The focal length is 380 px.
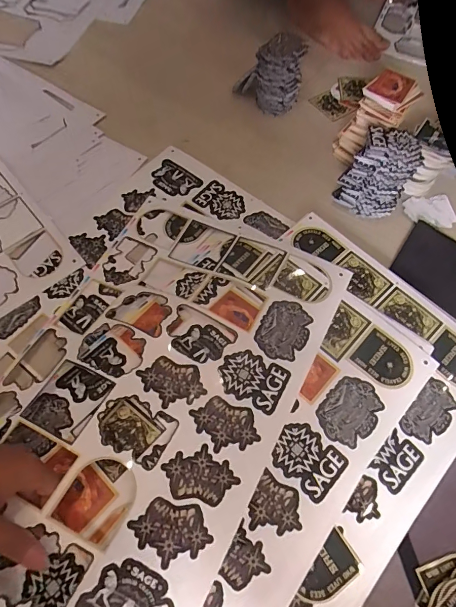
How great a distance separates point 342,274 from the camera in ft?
1.66

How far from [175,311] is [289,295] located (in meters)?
0.14

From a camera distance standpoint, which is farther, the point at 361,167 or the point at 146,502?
the point at 361,167

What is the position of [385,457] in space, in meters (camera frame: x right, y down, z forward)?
(0.169, 0.165, 0.407)

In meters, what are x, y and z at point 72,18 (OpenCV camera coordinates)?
(-0.308, -0.566, 0.754)

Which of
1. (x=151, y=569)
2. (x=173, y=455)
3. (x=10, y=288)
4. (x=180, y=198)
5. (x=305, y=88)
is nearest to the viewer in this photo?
(x=151, y=569)

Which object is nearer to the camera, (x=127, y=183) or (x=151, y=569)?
(x=151, y=569)

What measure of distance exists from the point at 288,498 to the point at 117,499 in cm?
17.1

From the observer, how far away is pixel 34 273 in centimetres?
51.6

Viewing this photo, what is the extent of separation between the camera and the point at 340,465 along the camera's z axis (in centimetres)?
40.0

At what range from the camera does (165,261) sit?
53.1 centimetres

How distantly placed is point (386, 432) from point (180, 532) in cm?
23.9

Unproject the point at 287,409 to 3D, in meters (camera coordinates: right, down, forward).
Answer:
(0.066, 0.119, 0.424)

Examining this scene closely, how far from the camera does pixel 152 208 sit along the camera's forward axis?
570mm

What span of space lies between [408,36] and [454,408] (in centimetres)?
73.2

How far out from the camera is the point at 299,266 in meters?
0.50

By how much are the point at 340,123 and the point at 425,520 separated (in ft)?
1.97

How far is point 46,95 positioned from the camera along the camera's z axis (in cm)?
65.4

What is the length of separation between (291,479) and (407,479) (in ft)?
0.41

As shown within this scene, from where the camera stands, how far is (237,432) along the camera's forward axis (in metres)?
0.41

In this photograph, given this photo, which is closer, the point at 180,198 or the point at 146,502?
the point at 146,502

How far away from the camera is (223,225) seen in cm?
55.9

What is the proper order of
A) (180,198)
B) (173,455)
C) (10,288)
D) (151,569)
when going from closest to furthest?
(151,569) < (173,455) < (10,288) < (180,198)
